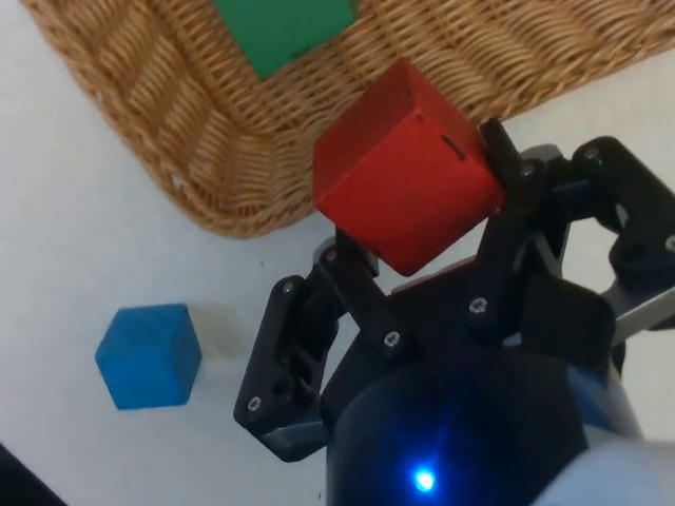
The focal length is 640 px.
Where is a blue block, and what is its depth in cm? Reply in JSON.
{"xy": [149, 353], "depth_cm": 41.1}
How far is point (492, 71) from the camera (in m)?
0.306
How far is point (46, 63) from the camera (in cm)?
35.6
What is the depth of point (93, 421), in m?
0.520
